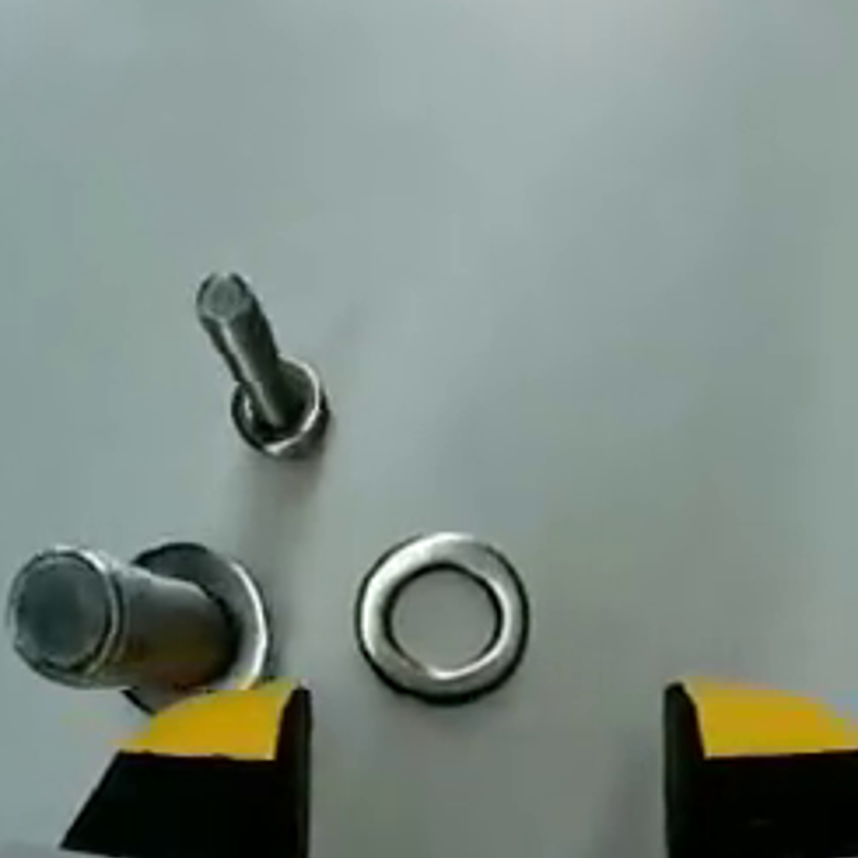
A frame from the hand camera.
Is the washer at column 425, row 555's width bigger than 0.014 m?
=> Yep
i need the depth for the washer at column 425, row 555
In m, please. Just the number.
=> 0.154
